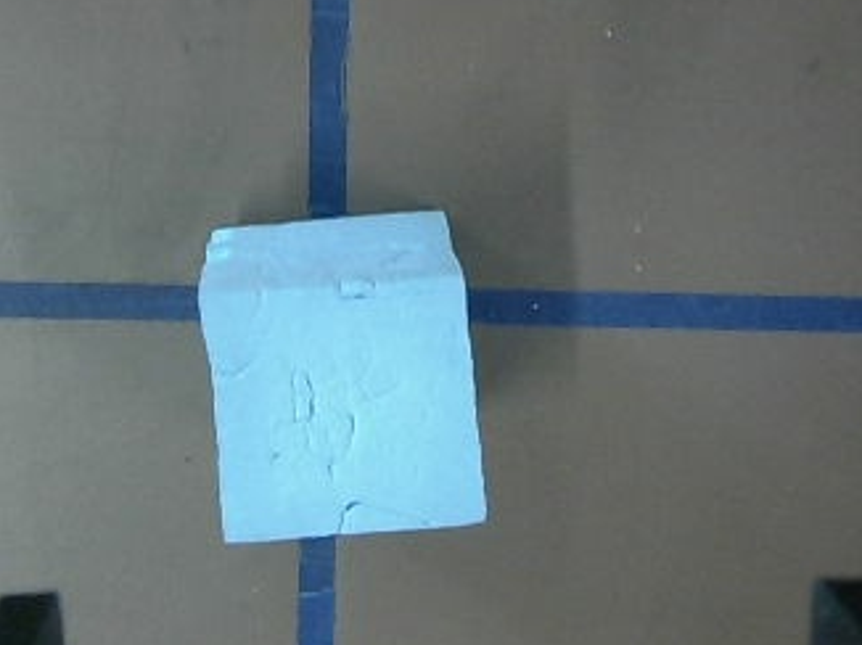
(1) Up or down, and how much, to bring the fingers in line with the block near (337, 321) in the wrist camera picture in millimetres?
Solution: 14 mm up.
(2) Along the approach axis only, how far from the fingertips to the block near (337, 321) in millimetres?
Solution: About 105 mm.
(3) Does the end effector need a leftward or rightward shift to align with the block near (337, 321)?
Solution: Left.
